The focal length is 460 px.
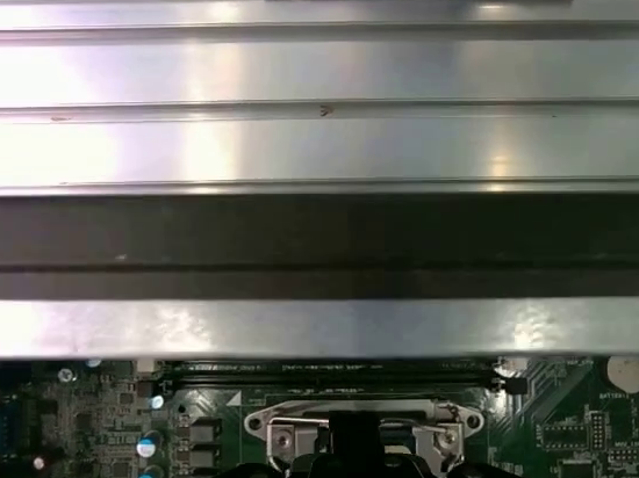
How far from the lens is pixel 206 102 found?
232 millimetres

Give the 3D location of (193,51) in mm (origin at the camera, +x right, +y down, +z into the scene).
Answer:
(-63, -94, 234)

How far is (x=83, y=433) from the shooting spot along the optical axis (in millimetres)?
196

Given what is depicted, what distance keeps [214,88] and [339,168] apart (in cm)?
7.4

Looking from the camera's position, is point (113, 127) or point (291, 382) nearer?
point (291, 382)

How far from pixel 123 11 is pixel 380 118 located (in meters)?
0.141

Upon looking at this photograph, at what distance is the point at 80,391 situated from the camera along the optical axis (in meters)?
0.198

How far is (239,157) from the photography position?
233 millimetres

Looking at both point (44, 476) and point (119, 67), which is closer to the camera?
point (44, 476)

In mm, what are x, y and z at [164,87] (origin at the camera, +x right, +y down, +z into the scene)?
(-77, -76, 233)

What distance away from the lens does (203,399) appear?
196 millimetres

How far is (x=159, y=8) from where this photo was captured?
0.236 m

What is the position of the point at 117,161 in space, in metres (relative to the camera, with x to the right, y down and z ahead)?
(-0.101, -0.039, 0.233)

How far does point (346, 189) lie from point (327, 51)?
0.070 m

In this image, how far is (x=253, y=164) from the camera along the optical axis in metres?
0.233

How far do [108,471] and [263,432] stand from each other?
6.9 centimetres

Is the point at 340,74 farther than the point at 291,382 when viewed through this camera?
Yes

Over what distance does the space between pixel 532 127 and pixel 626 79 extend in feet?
0.173

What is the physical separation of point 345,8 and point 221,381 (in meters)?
0.189

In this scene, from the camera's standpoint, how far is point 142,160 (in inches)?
9.19

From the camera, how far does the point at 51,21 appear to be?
0.773 feet
